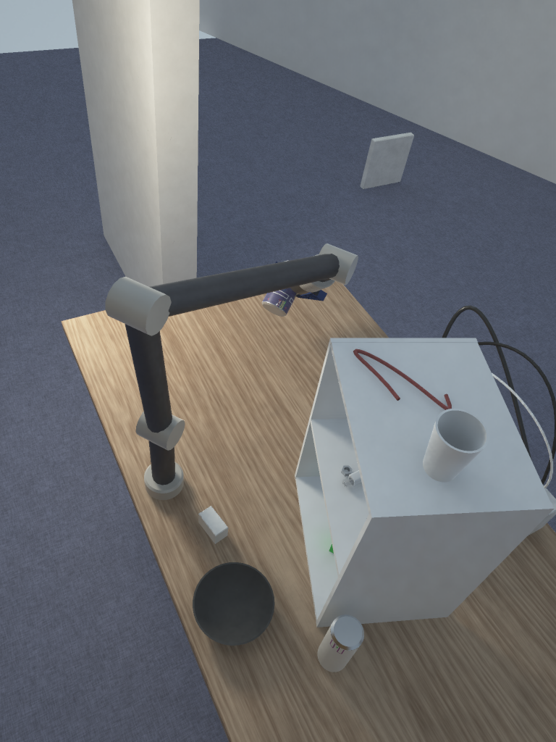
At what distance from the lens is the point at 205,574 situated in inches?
40.31

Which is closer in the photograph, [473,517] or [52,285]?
[473,517]

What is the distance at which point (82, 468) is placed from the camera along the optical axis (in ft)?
6.799

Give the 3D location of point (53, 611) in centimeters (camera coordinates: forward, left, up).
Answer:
(174.6, 67.7, -72.5)

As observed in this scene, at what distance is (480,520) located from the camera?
2.477ft

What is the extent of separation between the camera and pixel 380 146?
335.4 cm

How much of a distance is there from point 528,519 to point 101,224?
9.004 feet

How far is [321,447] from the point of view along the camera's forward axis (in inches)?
40.21

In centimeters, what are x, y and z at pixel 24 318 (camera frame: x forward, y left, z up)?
(251.9, 110.3, 22.9)

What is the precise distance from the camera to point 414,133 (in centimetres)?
411.5

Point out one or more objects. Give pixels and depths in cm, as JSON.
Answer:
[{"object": "can", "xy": [340, 643], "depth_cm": 88.4}, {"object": "plug", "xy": [352, 479], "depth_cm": 97.1}]

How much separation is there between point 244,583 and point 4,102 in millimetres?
3832

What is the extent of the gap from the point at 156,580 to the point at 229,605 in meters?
0.901

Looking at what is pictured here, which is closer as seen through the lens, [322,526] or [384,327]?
[322,526]

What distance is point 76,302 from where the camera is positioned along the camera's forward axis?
2.619m

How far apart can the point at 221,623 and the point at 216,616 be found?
15 mm

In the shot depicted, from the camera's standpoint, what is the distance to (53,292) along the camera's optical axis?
2.646m

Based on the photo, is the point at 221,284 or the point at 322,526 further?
the point at 322,526
